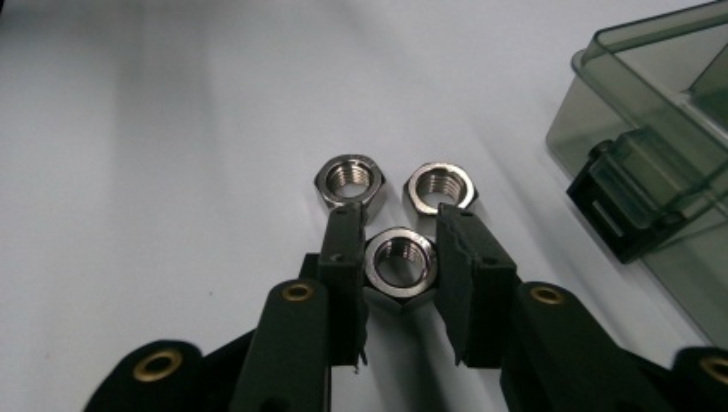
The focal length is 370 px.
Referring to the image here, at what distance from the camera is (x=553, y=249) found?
11.3 centimetres

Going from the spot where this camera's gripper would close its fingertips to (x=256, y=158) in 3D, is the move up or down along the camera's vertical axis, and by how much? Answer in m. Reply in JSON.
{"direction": "up", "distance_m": 0.027}

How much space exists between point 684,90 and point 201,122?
187mm

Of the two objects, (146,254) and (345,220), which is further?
(146,254)

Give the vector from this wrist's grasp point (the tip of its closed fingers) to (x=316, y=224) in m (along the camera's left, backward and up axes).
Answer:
(0.024, -0.012, 0.003)

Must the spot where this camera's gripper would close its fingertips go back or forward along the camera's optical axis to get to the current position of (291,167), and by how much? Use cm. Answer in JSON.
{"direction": "forward", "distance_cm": 2.6}

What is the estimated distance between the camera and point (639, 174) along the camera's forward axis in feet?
0.29

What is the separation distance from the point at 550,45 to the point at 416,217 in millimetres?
119

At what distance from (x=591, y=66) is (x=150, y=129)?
6.28 inches

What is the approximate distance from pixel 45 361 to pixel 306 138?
107mm

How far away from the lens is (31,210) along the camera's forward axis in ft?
0.45

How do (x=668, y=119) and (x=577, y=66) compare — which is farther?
(x=577, y=66)

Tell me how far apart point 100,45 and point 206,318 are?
168 mm

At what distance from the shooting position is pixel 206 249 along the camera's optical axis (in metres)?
0.12

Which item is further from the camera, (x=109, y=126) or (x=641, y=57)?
(x=109, y=126)

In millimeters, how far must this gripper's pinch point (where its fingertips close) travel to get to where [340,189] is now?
23

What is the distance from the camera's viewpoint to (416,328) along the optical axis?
0.10m

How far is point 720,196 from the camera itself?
0.251ft

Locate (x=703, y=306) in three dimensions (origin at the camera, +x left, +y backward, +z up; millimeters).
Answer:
(-85, -93, -25)

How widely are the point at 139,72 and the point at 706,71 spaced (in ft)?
0.76

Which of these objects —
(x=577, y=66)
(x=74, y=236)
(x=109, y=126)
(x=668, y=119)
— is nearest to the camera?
(x=668, y=119)

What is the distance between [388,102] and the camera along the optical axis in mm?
153

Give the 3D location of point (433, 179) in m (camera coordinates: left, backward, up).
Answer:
(-0.021, -0.109, 0.008)

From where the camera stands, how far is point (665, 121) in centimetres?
8.3

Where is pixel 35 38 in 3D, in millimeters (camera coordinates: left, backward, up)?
(176, -199, 90)

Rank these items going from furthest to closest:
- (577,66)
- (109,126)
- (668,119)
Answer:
(109,126) → (577,66) → (668,119)

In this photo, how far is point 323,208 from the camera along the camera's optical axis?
0.12 meters
